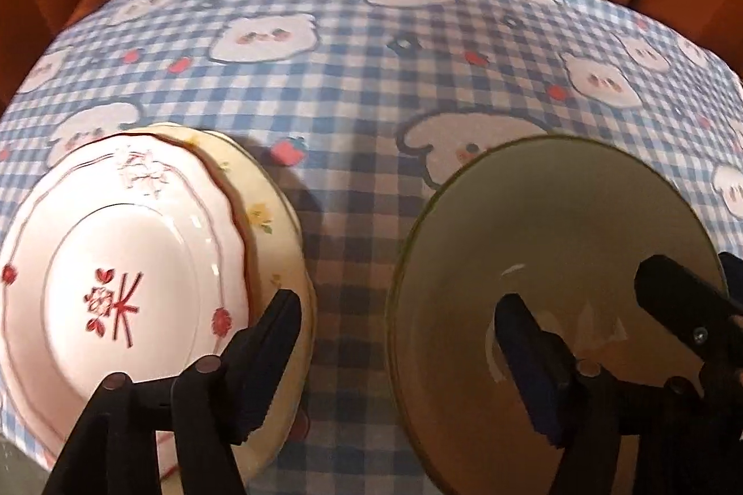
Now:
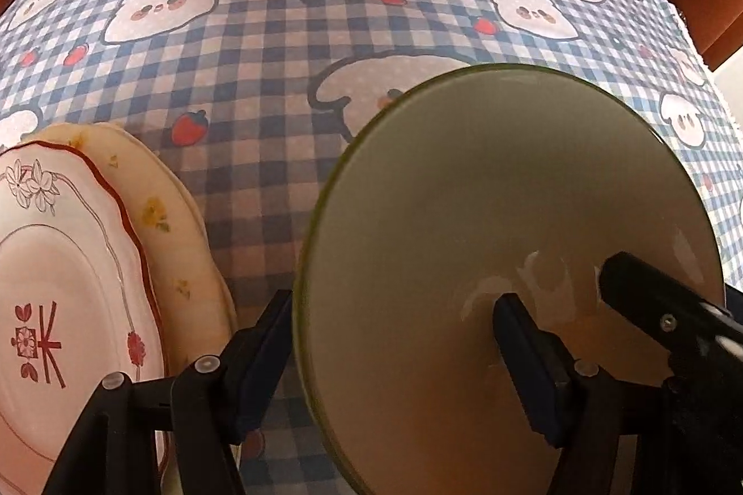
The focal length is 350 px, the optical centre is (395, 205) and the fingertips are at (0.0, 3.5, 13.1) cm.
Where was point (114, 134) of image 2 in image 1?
[225, 143]
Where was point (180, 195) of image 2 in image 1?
[283, 206]
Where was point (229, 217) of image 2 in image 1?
[318, 233]
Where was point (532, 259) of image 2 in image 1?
[577, 301]
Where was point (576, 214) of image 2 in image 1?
[615, 265]
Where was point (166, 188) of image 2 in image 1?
[272, 198]
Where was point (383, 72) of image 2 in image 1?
[464, 127]
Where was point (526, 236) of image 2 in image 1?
[573, 282]
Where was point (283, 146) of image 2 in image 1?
[371, 181]
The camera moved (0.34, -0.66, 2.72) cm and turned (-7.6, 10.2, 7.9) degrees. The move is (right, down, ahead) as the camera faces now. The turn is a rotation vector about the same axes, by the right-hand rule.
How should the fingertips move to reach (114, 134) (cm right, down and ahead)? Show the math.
In image 1: (225, 143)
Lens distortion: too large to triangulate
Estimated depth ≈ 11.4 cm
Right of the camera ≈ -12.3 cm
Down from the camera ≈ -3.1 cm
From the fingertips = (right, down, depth) - fingertips = (-12.3, -3.1, 11.4) - (0.0, 3.5, 13.1) = (-12.3, -6.6, -1.7) cm
Is that point where the fingertips would close? no
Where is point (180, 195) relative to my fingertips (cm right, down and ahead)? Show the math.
In image 1: (283, 206)
Lens distortion: too large to triangulate
Estimated depth ≈ 11.4 cm
Right of the camera ≈ -8.1 cm
Down from the camera ≈ -0.4 cm
From the fingertips = (right, down, depth) - fingertips = (-8.1, -0.4, 11.4) - (0.0, 3.5, 13.1) = (-8.1, -3.9, -1.7) cm
Is that point where the fingertips would close? no
